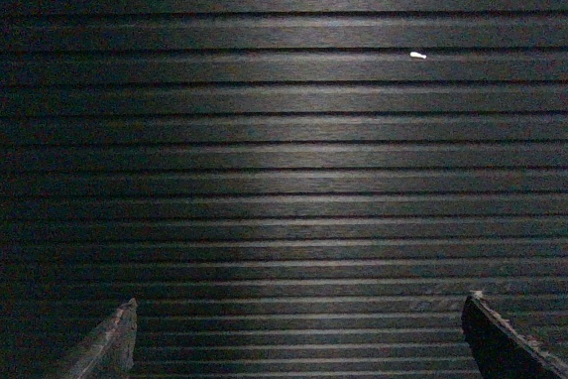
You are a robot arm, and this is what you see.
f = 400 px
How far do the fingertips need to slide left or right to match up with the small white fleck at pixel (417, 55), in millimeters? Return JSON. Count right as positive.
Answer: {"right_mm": 96}
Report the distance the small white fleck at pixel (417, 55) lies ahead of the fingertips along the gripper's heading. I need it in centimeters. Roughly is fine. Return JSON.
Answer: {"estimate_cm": 22}
